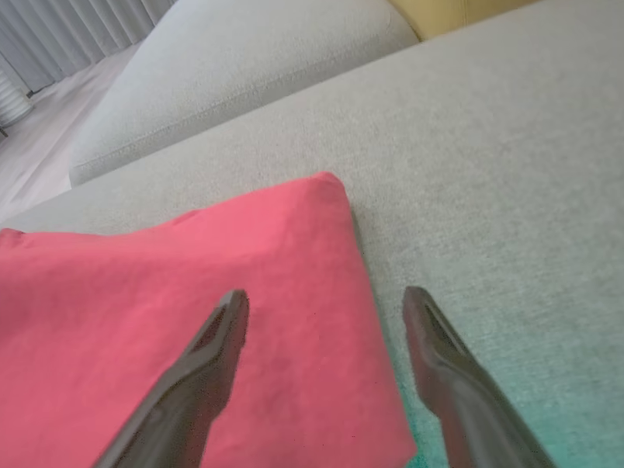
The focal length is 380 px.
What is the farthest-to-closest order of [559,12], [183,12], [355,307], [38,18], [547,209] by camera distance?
1. [38,18]
2. [183,12]
3. [559,12]
4. [547,209]
5. [355,307]

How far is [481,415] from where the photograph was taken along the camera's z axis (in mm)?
65

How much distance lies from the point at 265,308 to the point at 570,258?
4.23 inches

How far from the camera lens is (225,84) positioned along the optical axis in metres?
0.53

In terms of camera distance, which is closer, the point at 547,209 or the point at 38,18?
the point at 547,209

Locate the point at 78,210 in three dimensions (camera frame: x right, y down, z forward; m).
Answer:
(-0.195, -0.019, 0.322)

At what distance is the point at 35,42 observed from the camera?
3.33m

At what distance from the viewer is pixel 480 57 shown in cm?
26.1

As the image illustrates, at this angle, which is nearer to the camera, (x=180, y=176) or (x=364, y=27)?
(x=180, y=176)

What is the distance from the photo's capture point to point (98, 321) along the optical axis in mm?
137

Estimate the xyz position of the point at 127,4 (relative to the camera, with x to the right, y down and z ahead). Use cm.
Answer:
(-148.1, -184.3, 322.4)

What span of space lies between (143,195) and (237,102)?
0.898ft

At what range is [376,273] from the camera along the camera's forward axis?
15.4 centimetres

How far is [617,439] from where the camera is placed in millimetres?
93

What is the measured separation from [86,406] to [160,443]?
0.08 m

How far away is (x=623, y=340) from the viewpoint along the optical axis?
0.354 feet

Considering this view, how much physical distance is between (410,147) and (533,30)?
14.9cm

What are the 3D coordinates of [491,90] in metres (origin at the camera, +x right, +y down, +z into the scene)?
(0.102, -0.081, 0.221)

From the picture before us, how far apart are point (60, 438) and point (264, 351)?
0.07m

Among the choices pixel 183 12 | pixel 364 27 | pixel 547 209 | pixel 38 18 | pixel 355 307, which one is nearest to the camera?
pixel 355 307

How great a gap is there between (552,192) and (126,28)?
395.3 centimetres

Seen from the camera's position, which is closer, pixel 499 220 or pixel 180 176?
pixel 499 220

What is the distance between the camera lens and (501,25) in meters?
0.30
